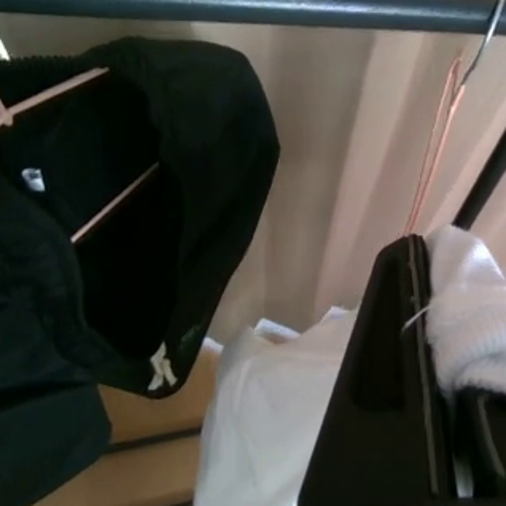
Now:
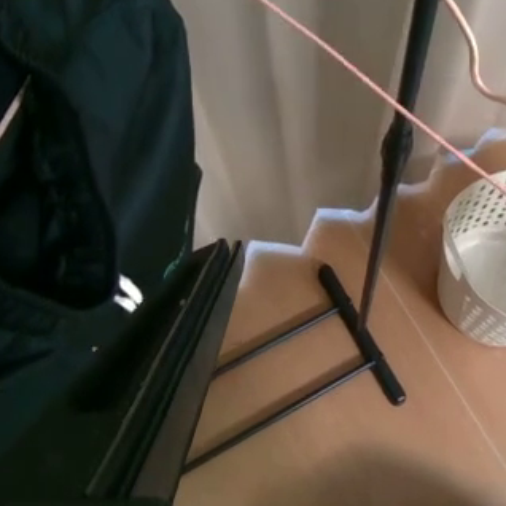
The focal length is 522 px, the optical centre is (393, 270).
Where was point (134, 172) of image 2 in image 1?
[201, 245]
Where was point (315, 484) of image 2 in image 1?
out of view
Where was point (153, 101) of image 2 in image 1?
[237, 194]
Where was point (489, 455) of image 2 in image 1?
out of view
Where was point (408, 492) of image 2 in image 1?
out of view
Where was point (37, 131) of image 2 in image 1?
[148, 202]
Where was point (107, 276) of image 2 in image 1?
[155, 330]
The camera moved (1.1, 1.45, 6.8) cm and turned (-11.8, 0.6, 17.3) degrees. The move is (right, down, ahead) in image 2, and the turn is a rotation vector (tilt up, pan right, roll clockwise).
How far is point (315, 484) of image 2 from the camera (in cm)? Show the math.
Match in image 1: out of view, so can't triangulate
Depth ≈ 114.1 cm
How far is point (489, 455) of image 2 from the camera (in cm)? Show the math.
Match in image 1: out of view, so can't triangulate
Depth ≈ 121.1 cm
